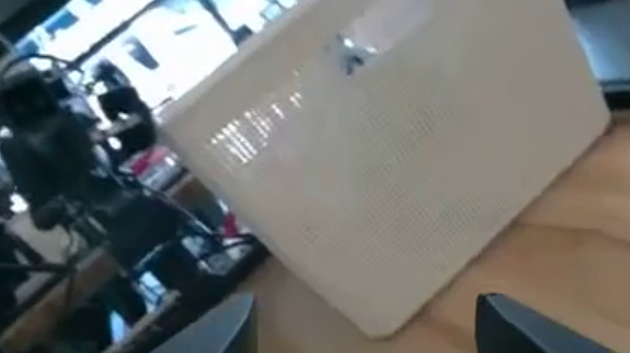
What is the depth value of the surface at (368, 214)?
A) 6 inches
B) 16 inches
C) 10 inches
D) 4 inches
B
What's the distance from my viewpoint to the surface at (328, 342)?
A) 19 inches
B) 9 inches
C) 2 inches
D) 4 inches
A
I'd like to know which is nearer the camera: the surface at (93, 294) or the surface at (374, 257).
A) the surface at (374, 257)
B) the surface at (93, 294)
A
